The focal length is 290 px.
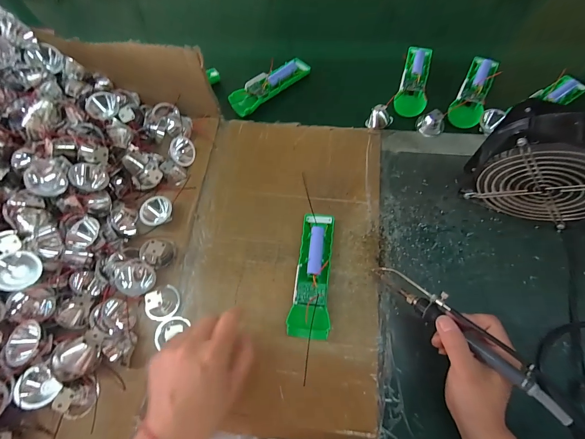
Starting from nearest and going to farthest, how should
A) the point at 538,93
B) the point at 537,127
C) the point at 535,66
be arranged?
the point at 537,127 → the point at 538,93 → the point at 535,66

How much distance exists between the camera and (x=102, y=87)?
0.444 m

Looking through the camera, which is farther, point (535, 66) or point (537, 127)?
point (535, 66)

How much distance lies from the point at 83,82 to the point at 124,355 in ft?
1.210

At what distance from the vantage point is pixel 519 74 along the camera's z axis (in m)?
0.690

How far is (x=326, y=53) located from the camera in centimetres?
76.0

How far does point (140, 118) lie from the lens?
444 millimetres

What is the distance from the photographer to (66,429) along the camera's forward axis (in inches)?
12.54

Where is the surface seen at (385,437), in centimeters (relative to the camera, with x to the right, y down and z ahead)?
(10.2, 24.0, 32.3)

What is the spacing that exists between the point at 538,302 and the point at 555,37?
0.588 m

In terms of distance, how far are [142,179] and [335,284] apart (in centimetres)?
30.9

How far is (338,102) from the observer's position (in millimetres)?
798

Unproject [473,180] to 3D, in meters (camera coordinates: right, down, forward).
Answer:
(0.239, -0.052, 0.387)

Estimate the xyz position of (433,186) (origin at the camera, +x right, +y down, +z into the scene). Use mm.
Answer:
(207, -48, 429)

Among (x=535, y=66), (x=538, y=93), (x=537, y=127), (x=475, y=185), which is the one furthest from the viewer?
(x=535, y=66)

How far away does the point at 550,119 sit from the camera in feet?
0.948

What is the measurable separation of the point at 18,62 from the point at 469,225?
0.634 meters

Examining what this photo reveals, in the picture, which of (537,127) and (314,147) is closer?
(537,127)

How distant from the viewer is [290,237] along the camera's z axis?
423 millimetres

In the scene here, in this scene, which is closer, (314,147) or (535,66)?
(314,147)

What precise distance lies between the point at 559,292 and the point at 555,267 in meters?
0.031

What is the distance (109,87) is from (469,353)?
586 mm

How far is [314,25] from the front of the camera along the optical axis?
736mm
